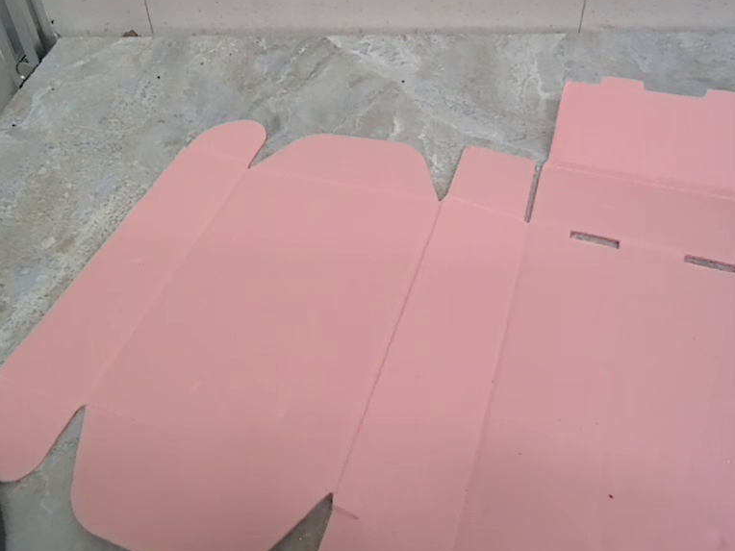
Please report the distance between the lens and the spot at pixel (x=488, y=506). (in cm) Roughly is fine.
Looking through the camera, the spot at pixel (x=488, y=506) is about 21 centimetres away.
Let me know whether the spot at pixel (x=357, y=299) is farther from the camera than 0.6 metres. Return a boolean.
false
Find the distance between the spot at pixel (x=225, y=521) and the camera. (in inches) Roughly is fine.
Seen from the camera, the spot at pixel (x=225, y=521) lies at a depth of 8 inches.
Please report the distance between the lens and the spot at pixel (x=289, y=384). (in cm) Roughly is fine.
The spot at pixel (x=289, y=384) lies at roughly 24 centimetres from the camera.
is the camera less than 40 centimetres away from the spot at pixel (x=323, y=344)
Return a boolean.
true
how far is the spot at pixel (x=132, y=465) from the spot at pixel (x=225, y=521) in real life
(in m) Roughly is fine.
The 3D distance between the spot at pixel (x=225, y=521) and the spot at pixel (x=132, y=465) comes to 0.04 metres.
